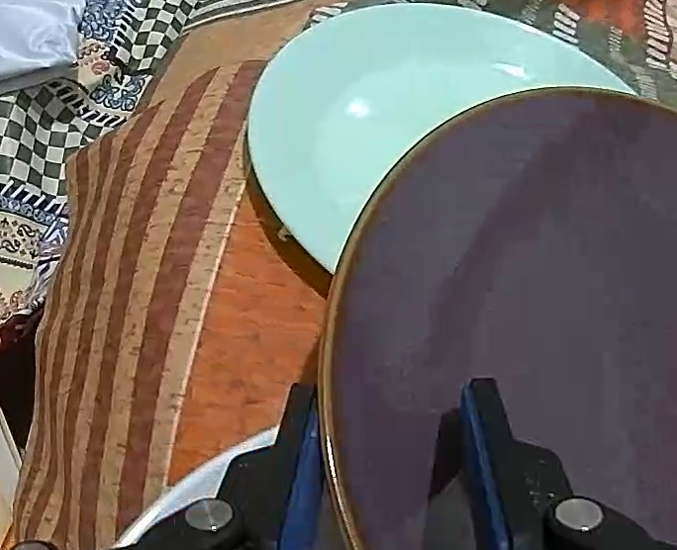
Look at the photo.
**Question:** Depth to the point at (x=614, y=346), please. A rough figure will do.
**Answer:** 6 inches

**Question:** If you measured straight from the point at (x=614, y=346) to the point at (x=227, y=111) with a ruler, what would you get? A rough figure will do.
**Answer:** 7 inches

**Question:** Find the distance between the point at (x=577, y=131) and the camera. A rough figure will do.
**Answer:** 6 inches

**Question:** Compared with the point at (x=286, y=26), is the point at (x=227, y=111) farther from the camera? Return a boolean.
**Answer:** False

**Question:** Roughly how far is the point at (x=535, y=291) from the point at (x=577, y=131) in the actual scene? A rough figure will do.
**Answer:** 2 inches

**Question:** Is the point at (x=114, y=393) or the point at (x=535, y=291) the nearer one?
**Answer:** The point at (x=535, y=291)

